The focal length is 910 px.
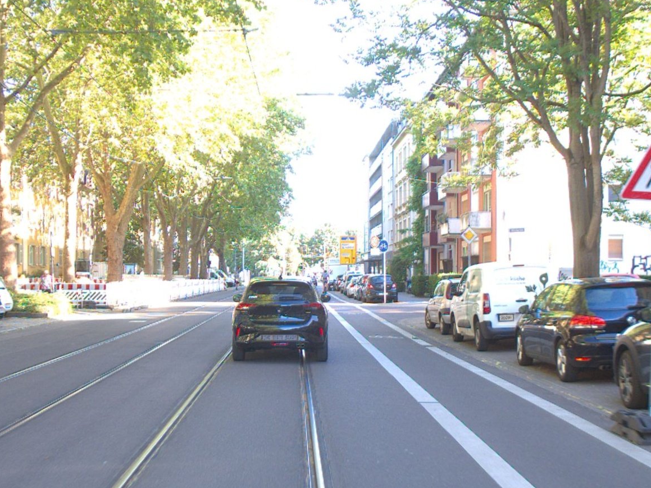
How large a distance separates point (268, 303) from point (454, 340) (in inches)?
315

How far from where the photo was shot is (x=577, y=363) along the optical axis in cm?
1317

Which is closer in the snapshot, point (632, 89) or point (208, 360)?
point (208, 360)

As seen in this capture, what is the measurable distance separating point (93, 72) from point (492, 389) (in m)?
34.5

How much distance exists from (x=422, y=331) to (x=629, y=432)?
1625 centimetres

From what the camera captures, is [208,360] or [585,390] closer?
[585,390]

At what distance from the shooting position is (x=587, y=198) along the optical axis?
1056 inches

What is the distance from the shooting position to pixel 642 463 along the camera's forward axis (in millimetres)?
7542

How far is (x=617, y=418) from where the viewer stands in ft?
32.2

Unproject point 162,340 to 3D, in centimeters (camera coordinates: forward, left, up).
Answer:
(2088, 379, -211)

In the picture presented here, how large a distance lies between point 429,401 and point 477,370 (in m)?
4.21

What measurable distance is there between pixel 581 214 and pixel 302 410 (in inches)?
724

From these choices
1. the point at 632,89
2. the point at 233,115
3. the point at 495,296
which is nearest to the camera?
the point at 495,296

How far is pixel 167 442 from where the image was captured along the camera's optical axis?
8.41 meters

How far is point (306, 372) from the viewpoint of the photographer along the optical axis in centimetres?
1433

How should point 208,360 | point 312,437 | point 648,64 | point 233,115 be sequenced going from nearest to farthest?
point 312,437 → point 208,360 → point 648,64 → point 233,115

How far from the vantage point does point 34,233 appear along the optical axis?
76.3 metres

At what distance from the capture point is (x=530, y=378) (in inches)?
545

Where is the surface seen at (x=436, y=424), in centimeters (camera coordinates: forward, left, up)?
(934, -114, -178)

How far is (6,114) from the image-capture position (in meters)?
42.9

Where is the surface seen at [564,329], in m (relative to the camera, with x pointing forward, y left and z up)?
(13.42, -3.53, -1.20)

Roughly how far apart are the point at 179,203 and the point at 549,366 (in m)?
63.2

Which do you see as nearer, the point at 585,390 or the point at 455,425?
the point at 455,425
